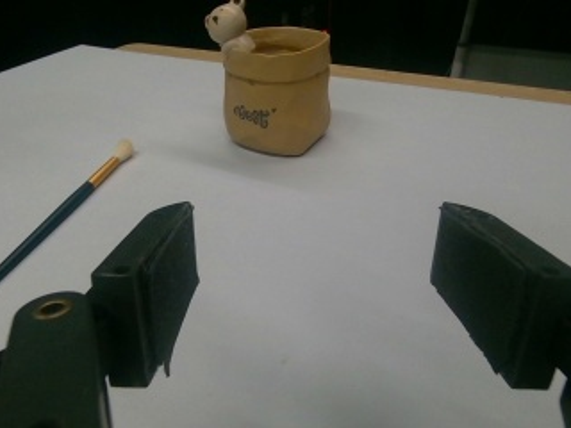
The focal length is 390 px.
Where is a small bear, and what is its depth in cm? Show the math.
Location: (225, 22)
Endpoints: (209, 33), (247, 24)
Apparent size = sqrt((247 - 209)**2 + (33 - 24)**2) = 39 px
True size ~ 2.7 cm
Depth = focal length * true size / apparent size = 390 * 2.7 / 39 = 27.0 cm
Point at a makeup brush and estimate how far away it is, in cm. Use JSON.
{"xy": [122, 152], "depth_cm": 30.6}
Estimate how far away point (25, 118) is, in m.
0.390
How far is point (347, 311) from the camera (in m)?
0.182
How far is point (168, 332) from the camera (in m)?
0.080
